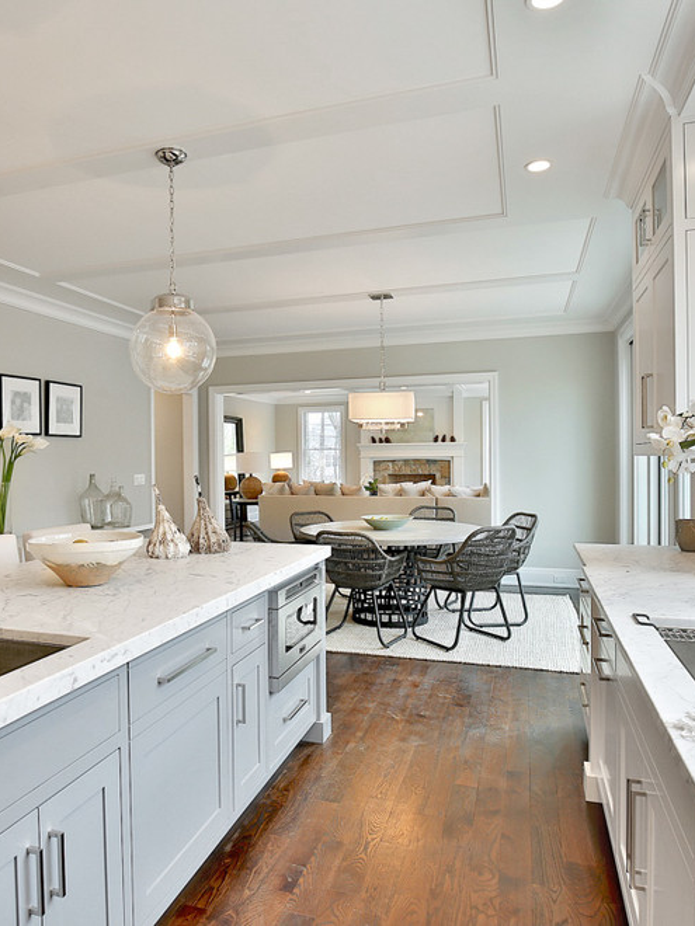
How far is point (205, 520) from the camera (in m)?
2.965
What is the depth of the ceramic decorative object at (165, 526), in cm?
285.4
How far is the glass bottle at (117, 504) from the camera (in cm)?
612.1
